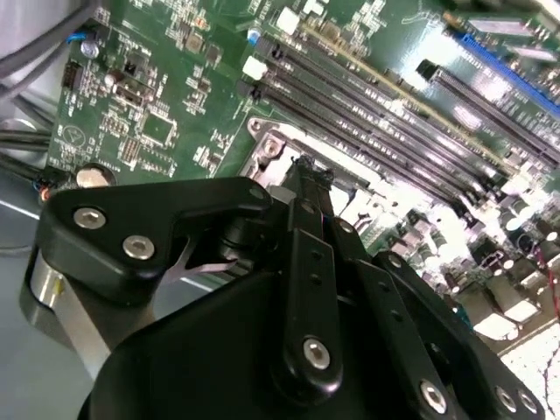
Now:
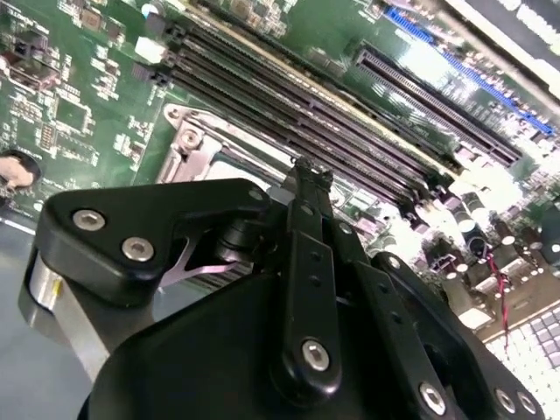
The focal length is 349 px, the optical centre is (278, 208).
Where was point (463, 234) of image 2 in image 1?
[509, 232]
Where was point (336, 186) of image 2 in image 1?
[396, 190]
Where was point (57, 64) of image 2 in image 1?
[153, 83]
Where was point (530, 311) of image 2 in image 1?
out of view
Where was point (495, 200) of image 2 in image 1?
[538, 201]
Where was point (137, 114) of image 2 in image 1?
[221, 127]
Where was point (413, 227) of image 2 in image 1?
[470, 227]
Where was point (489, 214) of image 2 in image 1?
[532, 214]
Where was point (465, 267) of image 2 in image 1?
[511, 263]
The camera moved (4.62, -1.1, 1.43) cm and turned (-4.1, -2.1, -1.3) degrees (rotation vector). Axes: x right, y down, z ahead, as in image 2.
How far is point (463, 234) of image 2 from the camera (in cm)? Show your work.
Match in image 1: (509, 232)
Lens distortion: small
With the camera's turn undone = (509, 232) rotated by (4.1, 2.1, 1.3) degrees = (527, 213)
Shift in x = 527 - 463 = 64 px
Pixels from centre = 527 - 278 = 249 px
Depth = (focal length * move right - pixels from centre * move ahead) / shift = (349 * 4.62 - 249 * 1.43) / 64 = (1612.38 - 356.07) / 64 = 1256.31 / 64 = 19.6 cm
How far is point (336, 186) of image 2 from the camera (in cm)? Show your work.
Match in image 1: (396, 190)
Lens distortion: small
With the camera's turn undone = (396, 190) rotated by (4.1, 2.1, 1.3) degrees = (412, 167)
Shift in x = 412 - 336 = 76 px
Pixels from centre = 412 - 278 = 134 px
Depth = (focal length * move right - pixels from centre * move ahead) / shift = (349 * 4.62 - 134 * 1.43) / 76 = (1612.38 - 191.62) / 76 = 1420.76 / 76 = 18.7 cm
